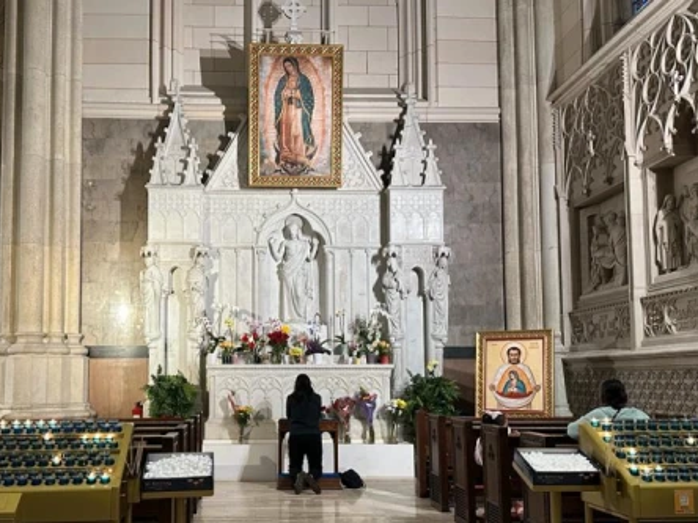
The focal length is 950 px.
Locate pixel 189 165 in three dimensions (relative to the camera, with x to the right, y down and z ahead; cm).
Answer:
(-232, -140, 1374)

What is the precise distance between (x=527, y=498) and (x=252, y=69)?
28.5 feet

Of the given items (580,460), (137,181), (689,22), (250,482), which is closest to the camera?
(580,460)

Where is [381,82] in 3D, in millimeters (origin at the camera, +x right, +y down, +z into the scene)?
(509, -2840, 15050)

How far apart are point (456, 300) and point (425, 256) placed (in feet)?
3.12

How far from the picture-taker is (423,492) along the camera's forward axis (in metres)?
10.3

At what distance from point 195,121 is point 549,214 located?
552 centimetres

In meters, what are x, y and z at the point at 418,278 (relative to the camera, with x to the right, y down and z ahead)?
(1.04, 0.26, 14.12)

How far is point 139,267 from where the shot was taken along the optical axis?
14118mm

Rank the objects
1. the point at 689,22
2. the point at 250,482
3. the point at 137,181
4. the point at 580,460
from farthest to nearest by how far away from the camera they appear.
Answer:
the point at 137,181, the point at 250,482, the point at 689,22, the point at 580,460

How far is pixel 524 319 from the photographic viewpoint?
14.1 metres

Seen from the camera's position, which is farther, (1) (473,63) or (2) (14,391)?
(1) (473,63)

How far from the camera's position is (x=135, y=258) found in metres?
14.1

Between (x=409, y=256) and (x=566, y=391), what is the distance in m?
2.93

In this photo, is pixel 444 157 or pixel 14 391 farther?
pixel 444 157

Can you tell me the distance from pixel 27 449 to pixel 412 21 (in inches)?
443

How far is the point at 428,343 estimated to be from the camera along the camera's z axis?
45.9ft

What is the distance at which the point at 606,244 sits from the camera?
1234 centimetres

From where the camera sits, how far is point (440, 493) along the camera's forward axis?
9224 millimetres

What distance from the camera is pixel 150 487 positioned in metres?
5.35

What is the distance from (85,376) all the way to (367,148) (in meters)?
5.46

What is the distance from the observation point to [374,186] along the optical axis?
14.2 meters

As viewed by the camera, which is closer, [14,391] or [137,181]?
[14,391]
